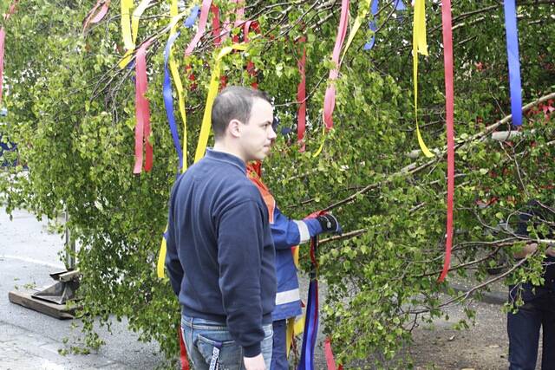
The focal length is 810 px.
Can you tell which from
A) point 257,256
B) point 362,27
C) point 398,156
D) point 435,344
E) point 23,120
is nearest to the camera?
point 257,256

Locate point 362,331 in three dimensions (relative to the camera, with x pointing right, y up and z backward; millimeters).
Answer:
(382, -655, -3637)

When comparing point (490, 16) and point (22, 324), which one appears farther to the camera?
point (22, 324)

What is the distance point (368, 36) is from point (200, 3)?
0.95 m

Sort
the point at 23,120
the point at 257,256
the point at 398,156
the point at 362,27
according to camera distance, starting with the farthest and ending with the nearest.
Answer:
the point at 23,120 → the point at 398,156 → the point at 362,27 → the point at 257,256

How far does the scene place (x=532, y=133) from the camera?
366 cm

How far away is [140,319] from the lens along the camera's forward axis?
197 inches

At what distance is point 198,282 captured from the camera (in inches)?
117

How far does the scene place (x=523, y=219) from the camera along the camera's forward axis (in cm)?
402

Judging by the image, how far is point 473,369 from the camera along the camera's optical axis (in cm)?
618

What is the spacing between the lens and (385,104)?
12.2 ft

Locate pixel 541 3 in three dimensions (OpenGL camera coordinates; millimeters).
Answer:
(1416, 972, -4367)

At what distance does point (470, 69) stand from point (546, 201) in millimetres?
1115

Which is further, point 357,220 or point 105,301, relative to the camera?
point 105,301

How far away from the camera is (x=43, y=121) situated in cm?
429

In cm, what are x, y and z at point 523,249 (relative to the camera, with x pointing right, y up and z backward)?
(116, -30, -384)

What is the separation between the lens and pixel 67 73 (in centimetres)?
414

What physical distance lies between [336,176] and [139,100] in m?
1.13

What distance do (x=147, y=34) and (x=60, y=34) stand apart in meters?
0.58

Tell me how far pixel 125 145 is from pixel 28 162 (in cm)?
71

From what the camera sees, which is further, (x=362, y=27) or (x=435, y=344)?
(x=435, y=344)

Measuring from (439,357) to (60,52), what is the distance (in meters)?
3.95

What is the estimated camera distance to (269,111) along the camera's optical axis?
301 centimetres
